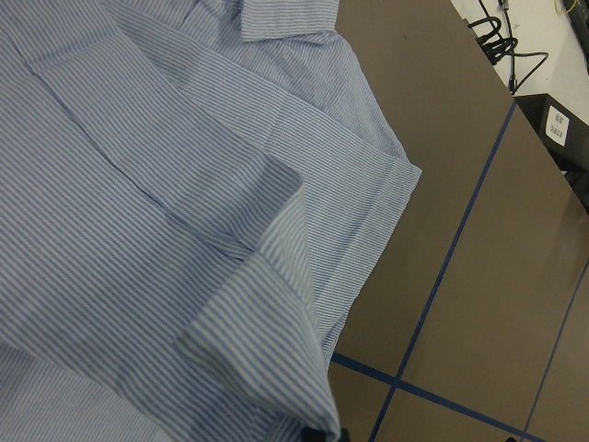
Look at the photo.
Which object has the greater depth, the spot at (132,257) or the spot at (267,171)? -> spot at (267,171)
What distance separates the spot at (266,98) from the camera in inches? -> 13.7
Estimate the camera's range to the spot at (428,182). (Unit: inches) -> 19.4
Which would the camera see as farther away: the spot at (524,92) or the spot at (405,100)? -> spot at (524,92)
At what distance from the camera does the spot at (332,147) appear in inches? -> 15.6
